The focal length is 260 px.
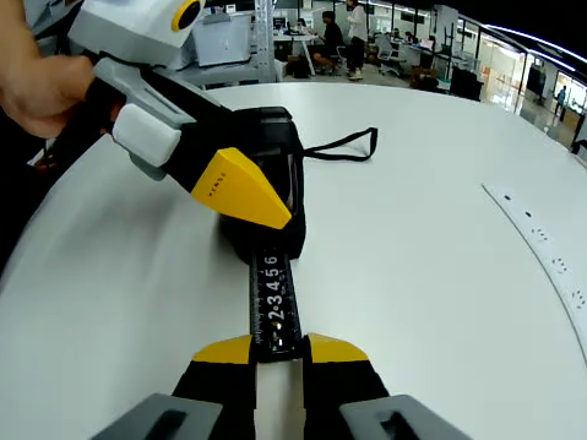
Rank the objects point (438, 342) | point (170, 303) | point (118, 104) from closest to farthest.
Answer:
1. point (118, 104)
2. point (438, 342)
3. point (170, 303)

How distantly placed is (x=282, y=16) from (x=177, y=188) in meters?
5.487

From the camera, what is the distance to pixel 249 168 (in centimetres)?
12.2

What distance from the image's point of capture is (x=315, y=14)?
159.70 inches

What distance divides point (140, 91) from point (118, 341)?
0.144 meters

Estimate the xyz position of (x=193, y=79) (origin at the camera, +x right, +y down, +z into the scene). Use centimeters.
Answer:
(-43.1, -61.0, 94.1)

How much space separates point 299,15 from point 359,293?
5720 millimetres

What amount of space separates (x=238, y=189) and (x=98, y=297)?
13.3cm

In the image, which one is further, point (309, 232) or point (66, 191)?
point (66, 191)

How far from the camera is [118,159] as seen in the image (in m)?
0.290

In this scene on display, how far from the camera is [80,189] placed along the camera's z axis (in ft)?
0.790

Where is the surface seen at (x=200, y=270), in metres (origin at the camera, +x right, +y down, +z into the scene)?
(-0.062, 0.034, 0.164)

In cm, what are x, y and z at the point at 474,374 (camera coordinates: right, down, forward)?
(10.7, 9.1, 10.3)

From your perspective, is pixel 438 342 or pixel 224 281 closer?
pixel 438 342

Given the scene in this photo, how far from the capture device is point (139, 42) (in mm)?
95

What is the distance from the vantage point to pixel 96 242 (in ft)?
0.583

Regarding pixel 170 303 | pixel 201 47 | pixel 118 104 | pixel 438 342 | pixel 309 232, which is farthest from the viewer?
pixel 201 47

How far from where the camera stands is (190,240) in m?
0.183

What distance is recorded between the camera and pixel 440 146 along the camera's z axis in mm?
310

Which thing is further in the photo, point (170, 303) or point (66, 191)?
point (66, 191)

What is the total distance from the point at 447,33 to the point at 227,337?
5544mm

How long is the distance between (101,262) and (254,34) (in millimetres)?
1311

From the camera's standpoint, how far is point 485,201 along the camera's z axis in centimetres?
22.0
